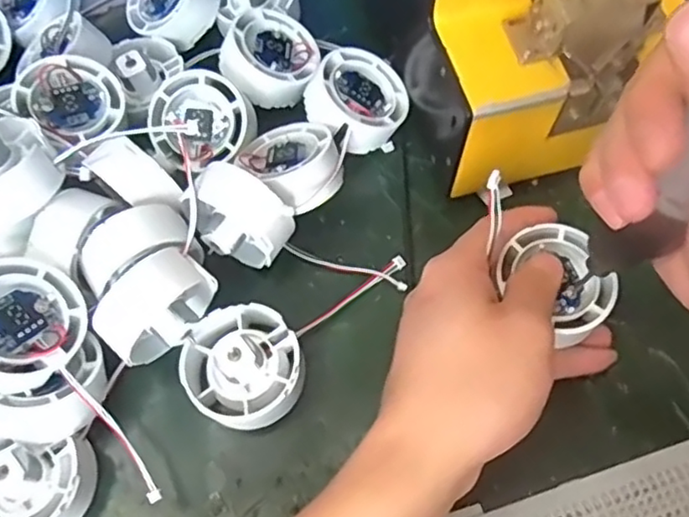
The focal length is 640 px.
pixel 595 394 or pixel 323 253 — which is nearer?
pixel 595 394

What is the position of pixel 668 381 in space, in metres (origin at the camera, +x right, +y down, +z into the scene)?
(0.154, 0.058, 0.306)

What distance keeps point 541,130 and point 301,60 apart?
14.6cm

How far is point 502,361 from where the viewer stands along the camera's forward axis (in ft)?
0.758

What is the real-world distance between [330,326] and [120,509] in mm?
127

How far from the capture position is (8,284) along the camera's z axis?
27.6 centimetres

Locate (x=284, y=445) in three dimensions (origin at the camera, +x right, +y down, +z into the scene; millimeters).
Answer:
(-28, 86, 295)

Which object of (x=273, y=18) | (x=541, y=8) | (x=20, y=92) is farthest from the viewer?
(x=273, y=18)

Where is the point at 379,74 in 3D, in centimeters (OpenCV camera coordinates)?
(2.0, -10.4, 36.2)

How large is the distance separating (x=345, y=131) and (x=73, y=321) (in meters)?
0.163

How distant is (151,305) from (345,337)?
9.5cm

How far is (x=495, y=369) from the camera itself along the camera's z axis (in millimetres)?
230

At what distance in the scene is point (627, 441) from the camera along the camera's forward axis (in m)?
0.293

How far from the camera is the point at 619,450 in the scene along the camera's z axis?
29.1cm

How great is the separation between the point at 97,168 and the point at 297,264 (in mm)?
110

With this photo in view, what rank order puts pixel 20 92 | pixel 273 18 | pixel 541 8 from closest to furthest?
pixel 541 8 → pixel 20 92 → pixel 273 18

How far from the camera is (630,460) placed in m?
0.288

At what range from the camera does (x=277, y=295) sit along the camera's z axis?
33.3 centimetres

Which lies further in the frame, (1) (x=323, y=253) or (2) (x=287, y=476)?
(1) (x=323, y=253)

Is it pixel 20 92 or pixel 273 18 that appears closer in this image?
pixel 20 92

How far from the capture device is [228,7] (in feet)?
1.302

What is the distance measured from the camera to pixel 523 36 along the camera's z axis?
29.4 centimetres

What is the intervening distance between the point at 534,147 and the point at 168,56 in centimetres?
22.2
